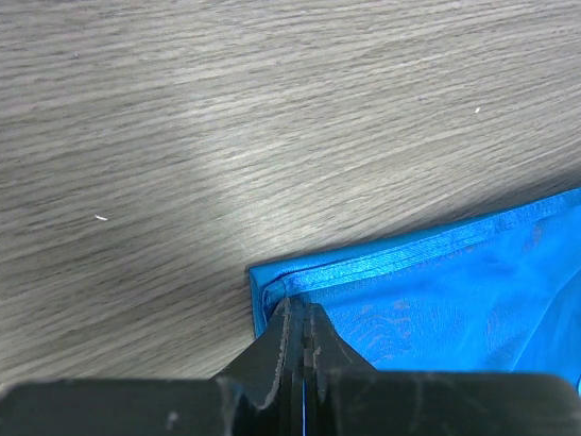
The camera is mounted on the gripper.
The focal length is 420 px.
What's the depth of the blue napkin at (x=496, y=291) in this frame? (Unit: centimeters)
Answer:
Maybe 21.2 cm.
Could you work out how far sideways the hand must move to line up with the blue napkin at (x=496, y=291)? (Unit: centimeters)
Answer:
9.9 cm to the right, more or less.
